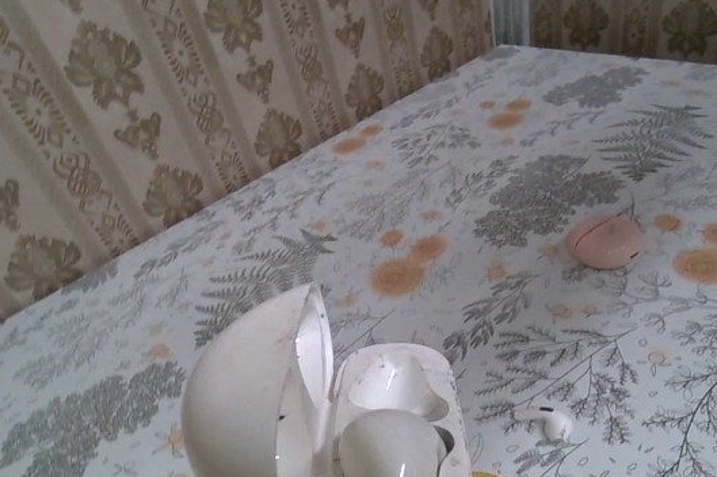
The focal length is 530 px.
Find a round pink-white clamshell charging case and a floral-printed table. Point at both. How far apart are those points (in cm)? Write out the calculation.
Round pink-white clamshell charging case: pixel (606, 243), depth ≈ 37.3 cm
Floral-printed table: pixel (629, 106), depth ≈ 56.2 cm
Offset across the image ≈ 20.0 cm
Depth offset = 56.2 − 37.3 = 18.9 cm
Straight-line distance = √(offset across the image² + depth offset²) = √(20.0² + 18.9²) = 27.5 cm
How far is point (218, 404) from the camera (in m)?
0.063
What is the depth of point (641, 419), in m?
0.287
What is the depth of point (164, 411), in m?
0.361
